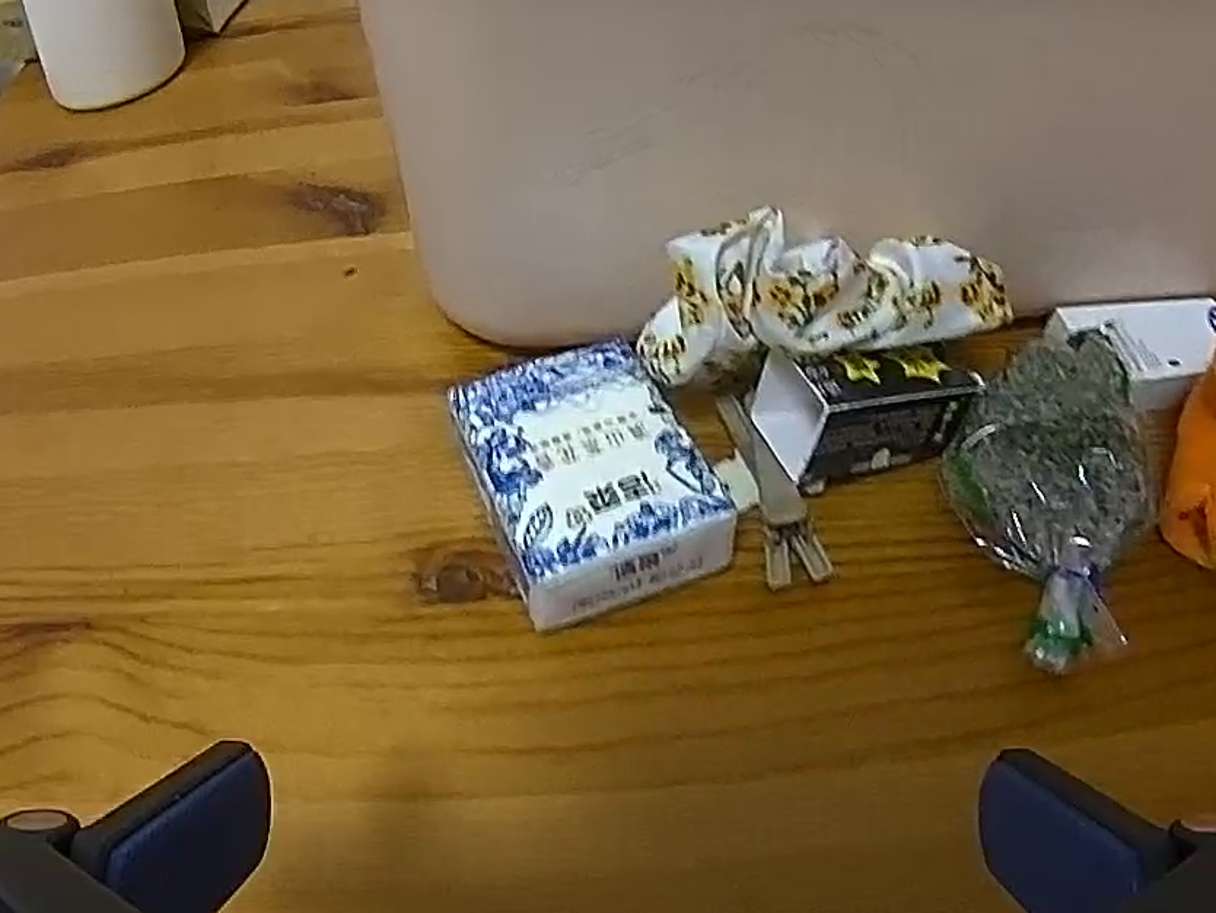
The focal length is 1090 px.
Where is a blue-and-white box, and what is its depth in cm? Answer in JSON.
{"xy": [591, 492], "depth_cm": 23.5}
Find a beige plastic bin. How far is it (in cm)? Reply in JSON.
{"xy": [847, 25], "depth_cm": 21.2}
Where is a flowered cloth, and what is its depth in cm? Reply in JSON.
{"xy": [815, 293], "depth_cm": 22.7}
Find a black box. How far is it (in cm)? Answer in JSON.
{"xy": [882, 409], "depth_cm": 24.4}
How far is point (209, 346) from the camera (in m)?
0.304
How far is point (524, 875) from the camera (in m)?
0.200
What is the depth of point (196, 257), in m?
0.334
